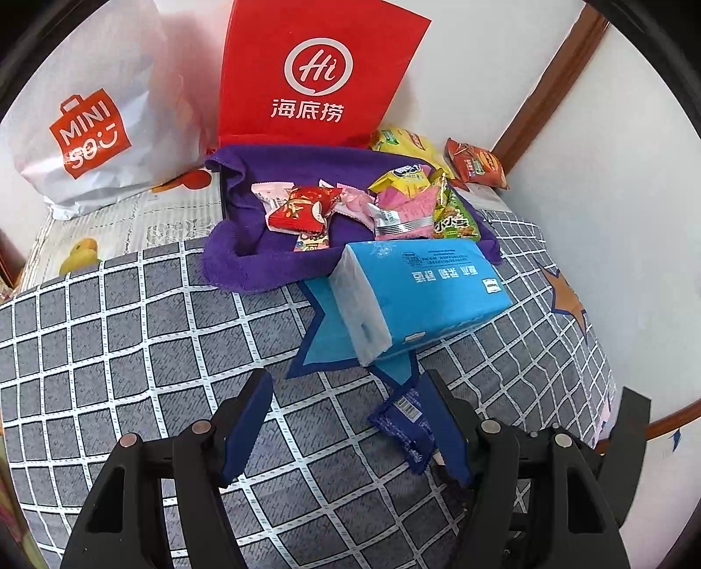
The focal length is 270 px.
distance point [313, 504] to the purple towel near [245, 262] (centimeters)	17.8
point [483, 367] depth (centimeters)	24.6
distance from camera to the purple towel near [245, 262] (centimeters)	18.8
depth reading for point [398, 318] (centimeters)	17.7
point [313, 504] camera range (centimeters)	14.2
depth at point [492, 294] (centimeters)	22.4
